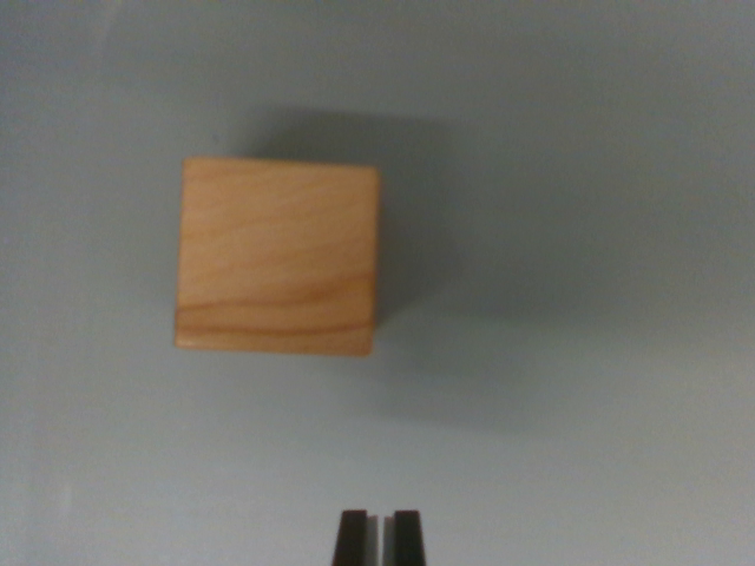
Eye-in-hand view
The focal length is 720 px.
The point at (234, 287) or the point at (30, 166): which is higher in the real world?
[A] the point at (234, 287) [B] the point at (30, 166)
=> A
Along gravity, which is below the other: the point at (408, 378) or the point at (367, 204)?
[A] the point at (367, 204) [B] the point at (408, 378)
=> B
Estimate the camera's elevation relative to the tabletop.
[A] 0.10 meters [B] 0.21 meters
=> B
